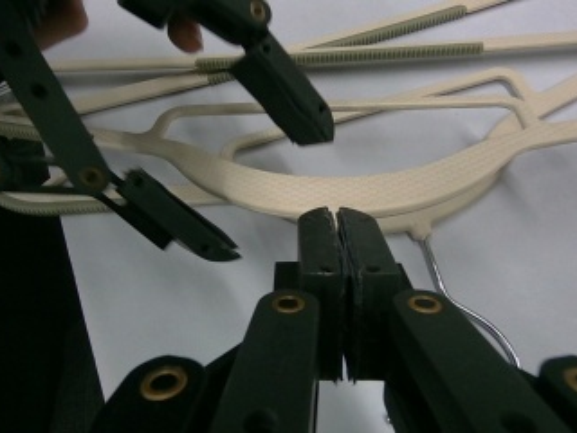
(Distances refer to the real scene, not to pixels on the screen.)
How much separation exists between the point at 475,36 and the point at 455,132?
0.067 metres

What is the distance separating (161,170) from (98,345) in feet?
0.278

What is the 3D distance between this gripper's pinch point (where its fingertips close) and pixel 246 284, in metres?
0.065

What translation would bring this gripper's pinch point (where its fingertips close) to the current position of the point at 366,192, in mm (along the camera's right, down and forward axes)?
(11, -13, 2)

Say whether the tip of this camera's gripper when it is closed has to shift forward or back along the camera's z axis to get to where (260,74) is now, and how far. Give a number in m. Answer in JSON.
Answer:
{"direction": "forward", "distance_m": 0.021}

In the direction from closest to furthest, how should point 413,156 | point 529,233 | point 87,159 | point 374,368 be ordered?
point 374,368 < point 87,159 < point 529,233 < point 413,156

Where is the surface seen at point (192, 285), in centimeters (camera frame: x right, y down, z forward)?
(-4.1, 3.0, 16.9)

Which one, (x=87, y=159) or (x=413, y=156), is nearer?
(x=87, y=159)

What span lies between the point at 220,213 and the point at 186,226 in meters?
0.061

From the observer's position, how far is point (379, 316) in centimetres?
7.0

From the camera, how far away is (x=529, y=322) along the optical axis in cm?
14.4

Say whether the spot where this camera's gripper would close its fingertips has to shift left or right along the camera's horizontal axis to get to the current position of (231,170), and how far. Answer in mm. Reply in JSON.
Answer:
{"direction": "left", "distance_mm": 29}

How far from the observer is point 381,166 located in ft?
0.596

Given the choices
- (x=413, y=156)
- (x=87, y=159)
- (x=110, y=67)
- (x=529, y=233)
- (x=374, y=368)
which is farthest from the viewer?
(x=110, y=67)

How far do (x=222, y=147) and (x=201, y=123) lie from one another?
0.068ft

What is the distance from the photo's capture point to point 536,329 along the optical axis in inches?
5.60

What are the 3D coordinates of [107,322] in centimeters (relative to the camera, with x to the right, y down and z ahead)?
(-7.6, 4.4, 16.7)

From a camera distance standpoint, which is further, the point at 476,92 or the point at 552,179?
the point at 476,92

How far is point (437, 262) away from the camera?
158 mm

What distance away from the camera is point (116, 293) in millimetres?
172

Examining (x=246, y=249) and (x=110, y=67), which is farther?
(x=110, y=67)

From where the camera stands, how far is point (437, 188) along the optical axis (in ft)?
0.397

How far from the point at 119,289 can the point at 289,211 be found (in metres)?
0.101

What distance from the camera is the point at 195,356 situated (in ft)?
0.510

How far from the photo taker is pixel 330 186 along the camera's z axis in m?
0.112

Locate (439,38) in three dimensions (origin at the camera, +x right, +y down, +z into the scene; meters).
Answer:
(0.083, -0.098, 0.212)

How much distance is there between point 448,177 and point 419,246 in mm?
46
